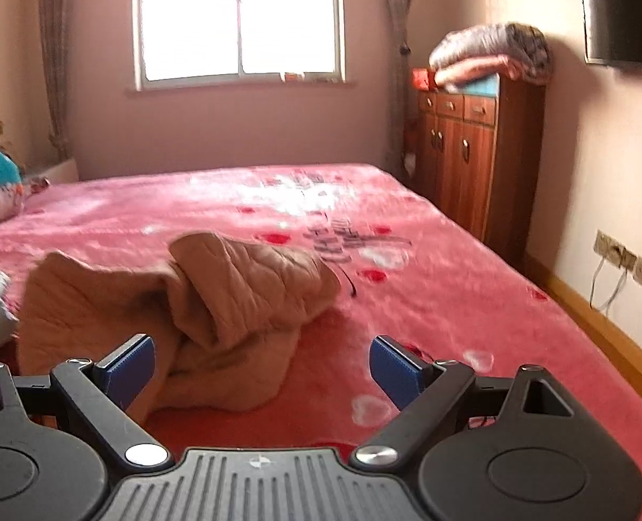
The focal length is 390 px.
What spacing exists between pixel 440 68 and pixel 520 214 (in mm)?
866

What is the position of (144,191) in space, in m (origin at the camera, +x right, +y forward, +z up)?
(-0.640, 1.323, 0.253)

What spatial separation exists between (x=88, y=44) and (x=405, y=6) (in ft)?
7.01

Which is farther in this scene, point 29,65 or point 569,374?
point 29,65

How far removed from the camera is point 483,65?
151.9cm

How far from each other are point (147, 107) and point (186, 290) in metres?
2.39

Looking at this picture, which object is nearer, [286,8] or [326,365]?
[326,365]

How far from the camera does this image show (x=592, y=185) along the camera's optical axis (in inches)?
53.40

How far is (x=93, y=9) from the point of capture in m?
1.94

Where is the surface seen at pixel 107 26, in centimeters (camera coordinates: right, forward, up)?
(-138.8, 202.3, 159.1)

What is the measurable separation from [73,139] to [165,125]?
0.71 metres

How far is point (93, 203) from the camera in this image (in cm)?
120.8

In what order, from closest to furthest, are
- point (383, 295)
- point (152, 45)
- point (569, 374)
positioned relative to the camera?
point (569, 374), point (383, 295), point (152, 45)

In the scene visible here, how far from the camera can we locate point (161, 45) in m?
2.18

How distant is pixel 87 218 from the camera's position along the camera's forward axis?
3.453 feet

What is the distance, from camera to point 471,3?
1.87m

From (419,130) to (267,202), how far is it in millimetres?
1552

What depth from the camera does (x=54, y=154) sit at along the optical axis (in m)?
2.25

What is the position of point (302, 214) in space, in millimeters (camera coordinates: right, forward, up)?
(-48, 1030, 122)

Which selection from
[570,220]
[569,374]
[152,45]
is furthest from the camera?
[152,45]

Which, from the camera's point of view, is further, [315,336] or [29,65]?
[29,65]

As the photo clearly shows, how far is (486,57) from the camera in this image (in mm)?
1511

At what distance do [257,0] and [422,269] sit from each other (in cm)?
230.2
